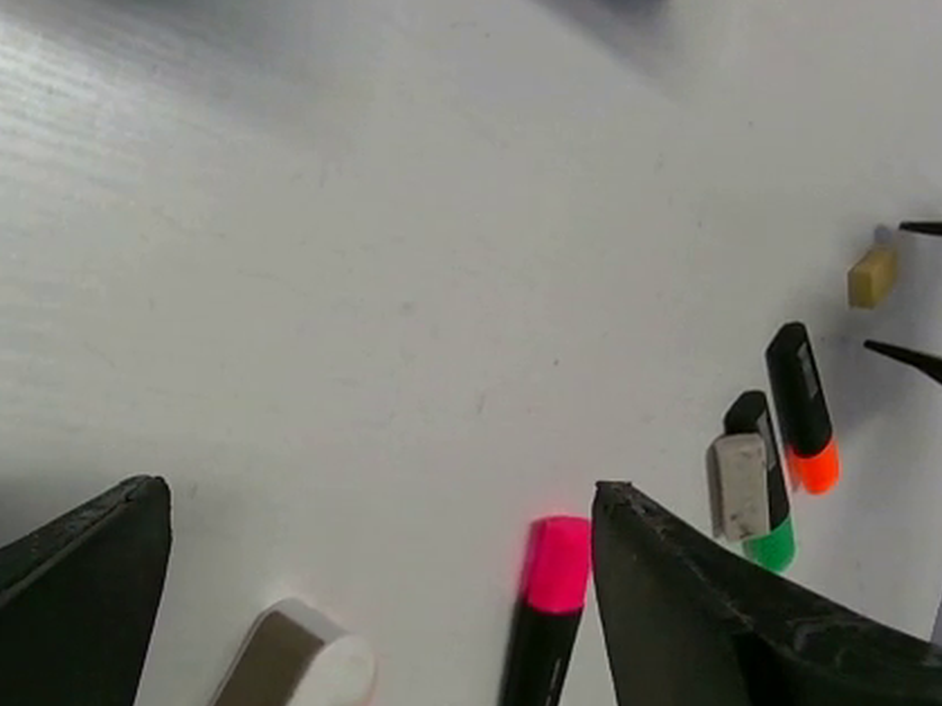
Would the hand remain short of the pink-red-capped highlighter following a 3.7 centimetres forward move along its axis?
Yes.
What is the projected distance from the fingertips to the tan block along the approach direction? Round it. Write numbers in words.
Twenty-seven centimetres.
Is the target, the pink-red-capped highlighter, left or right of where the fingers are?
Right.
